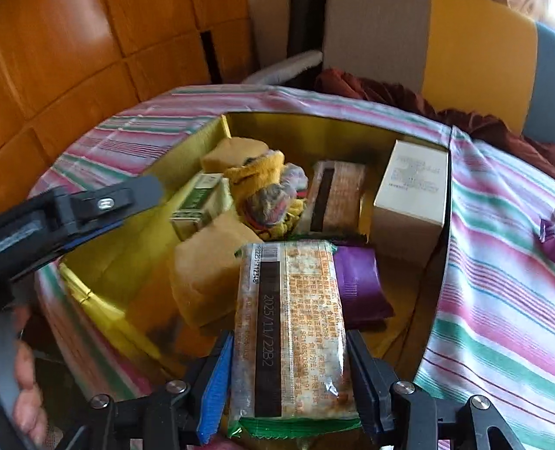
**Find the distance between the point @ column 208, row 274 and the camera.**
16.6 cm

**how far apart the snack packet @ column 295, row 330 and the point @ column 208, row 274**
8.2 cm

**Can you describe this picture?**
A gripper is holding a clear packet with brown contents over an open yellowish box of assorted small items, which sits on a striped cloth.

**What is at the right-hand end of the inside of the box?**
It is a white carton with faint printing on its top.

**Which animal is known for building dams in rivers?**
The beaver

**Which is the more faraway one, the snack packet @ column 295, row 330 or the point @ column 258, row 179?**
the point @ column 258, row 179

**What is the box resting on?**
A colourful striped cloth

